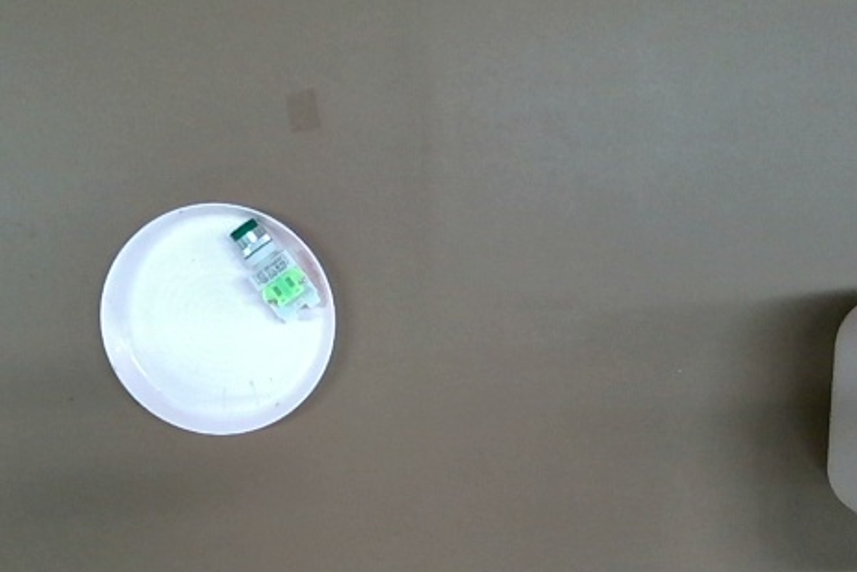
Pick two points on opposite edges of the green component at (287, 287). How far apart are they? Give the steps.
Actual span ≈ 3.4 cm
Opposite edges: (267, 301), (304, 276)
Apparent span = √((304 - 267)² + (301 - 276)²) = 45 px
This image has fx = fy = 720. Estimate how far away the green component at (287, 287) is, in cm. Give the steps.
Depth = focal length × actual span / apparent span = 720 × 3.4 / 45 = 54.4 cm
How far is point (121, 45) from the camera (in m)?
0.544
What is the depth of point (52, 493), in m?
0.606
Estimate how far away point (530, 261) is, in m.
0.585
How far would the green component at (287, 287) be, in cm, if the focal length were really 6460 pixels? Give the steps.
Depth = focal length × actual span / apparent span = 6460 × 3.4 / 45 = 488.1 cm
